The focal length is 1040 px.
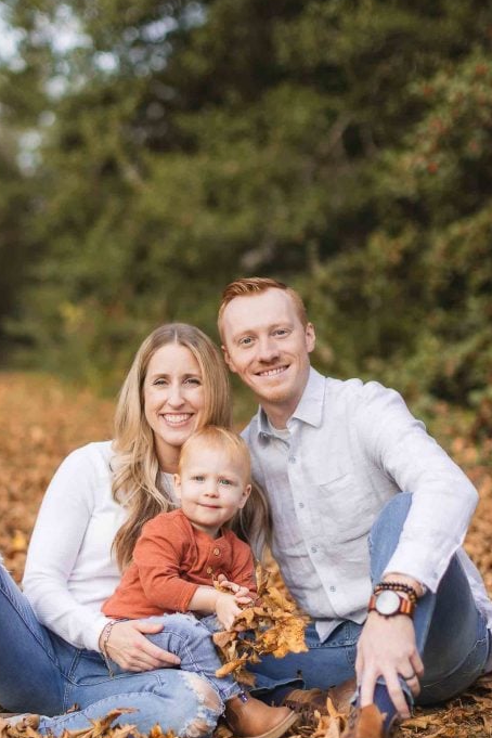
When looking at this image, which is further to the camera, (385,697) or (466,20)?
(466,20)

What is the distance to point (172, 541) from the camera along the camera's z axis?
133 inches

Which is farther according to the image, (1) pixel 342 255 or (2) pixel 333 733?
(1) pixel 342 255

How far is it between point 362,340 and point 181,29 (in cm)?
506

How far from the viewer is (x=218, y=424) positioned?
369 cm

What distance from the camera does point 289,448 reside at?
3.59m

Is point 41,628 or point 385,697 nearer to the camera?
point 385,697

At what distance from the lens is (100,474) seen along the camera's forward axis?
3662 millimetres

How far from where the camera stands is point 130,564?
354cm

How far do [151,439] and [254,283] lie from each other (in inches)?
26.5

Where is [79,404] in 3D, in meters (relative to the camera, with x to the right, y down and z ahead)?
(-2.23, 0.48, 13.88)

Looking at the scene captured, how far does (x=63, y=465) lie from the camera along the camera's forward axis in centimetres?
373

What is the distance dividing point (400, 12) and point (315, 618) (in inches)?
340

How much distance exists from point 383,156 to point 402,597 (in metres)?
9.22

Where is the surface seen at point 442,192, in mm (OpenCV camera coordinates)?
(1881, -1687, 10182)

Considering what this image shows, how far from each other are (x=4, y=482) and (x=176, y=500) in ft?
15.5

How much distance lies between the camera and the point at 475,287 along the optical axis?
410 inches

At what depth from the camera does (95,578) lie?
358cm

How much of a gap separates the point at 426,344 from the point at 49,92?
7618 millimetres

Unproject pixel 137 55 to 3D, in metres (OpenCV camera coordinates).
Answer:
(-1.46, -4.18, 14.13)

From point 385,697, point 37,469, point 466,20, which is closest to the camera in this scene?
point 385,697

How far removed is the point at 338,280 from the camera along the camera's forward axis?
11764mm

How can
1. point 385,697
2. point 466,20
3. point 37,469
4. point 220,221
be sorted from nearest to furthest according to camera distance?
point 385,697 → point 37,469 → point 466,20 → point 220,221
